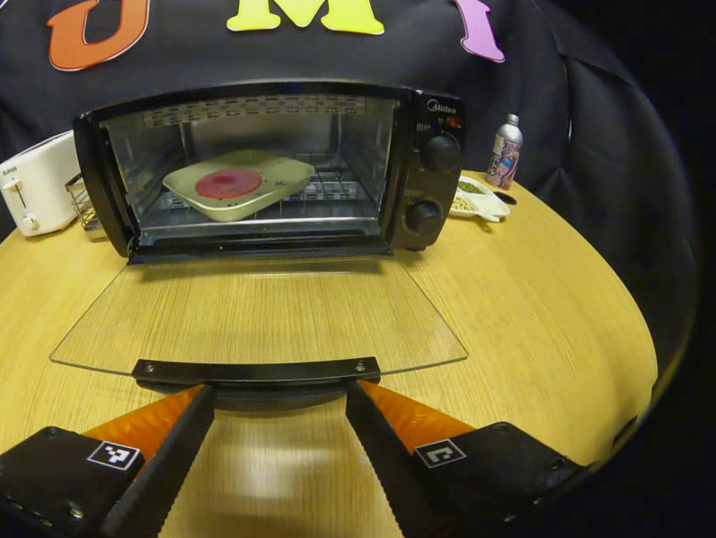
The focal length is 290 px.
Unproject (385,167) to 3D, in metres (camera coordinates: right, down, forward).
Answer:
(0.028, -0.098, 0.237)

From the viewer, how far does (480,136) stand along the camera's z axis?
636mm

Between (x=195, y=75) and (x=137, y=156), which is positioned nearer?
(x=137, y=156)

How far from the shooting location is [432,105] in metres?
0.188

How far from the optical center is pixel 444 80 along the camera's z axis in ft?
1.698

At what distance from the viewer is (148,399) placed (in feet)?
0.458

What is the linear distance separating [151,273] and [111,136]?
0.536 ft

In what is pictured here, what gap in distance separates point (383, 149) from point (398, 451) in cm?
24.3

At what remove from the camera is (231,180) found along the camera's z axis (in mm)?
284

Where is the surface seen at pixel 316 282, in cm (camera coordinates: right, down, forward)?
(-3.8, 1.4, 26.6)

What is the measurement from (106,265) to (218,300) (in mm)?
161

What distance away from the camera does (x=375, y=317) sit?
0.793 ft

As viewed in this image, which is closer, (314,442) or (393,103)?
(314,442)

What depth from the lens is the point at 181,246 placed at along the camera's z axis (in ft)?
0.780

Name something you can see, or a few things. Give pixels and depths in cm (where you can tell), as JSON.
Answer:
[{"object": "small wire rack", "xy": [83, 201]}, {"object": "small bottle", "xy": [505, 149], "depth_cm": 47.0}, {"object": "white divided dish", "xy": [478, 201], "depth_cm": 43.1}, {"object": "white toaster", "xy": [35, 183]}, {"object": "black electric oven", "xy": [428, 169], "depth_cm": 23.0}, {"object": "cream tray", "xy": [286, 174], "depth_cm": 30.4}]

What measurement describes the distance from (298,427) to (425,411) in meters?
0.092

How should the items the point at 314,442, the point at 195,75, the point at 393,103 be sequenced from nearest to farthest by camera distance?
1. the point at 314,442
2. the point at 393,103
3. the point at 195,75

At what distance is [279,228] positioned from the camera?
0.269 metres
